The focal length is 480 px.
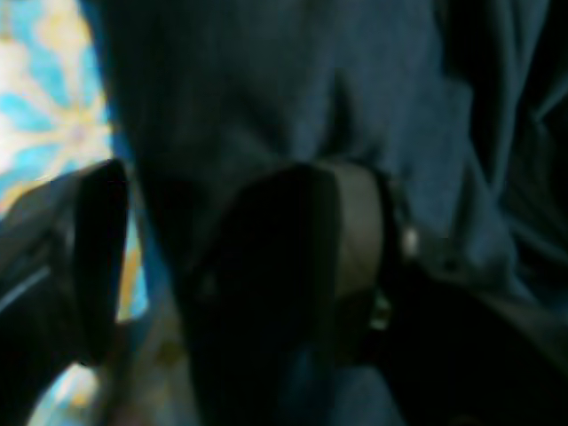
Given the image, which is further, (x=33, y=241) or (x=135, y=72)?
(x=135, y=72)

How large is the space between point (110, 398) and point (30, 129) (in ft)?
0.230

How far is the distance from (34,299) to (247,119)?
6.3cm

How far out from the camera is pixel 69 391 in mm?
112

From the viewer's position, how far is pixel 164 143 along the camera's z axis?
111 millimetres

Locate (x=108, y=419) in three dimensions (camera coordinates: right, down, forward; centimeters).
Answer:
(-4.6, 5.3, 11.9)

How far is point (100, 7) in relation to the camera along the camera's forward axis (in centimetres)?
10.6

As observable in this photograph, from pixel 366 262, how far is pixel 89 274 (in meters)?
0.052

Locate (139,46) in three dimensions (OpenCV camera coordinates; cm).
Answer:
(-3.3, -3.8, 10.7)

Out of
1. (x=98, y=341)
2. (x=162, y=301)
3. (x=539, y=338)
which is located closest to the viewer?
(x=539, y=338)

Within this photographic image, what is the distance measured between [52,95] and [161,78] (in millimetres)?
25

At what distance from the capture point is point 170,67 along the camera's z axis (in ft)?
0.359

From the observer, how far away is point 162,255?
11.7 centimetres

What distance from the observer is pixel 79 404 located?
114 millimetres

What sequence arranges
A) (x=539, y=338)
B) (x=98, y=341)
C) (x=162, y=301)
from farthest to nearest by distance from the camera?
(x=162, y=301) > (x=98, y=341) > (x=539, y=338)

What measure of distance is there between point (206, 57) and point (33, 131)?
0.043 m

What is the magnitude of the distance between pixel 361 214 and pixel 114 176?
56mm

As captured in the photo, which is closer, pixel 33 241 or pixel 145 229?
pixel 33 241

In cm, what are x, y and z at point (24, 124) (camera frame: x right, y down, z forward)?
(-5.8, -2.0, 10.2)

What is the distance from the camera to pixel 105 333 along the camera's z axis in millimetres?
97

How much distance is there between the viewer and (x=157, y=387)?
0.415ft

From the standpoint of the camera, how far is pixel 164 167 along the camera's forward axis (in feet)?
0.366

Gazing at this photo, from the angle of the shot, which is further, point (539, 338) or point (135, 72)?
point (135, 72)
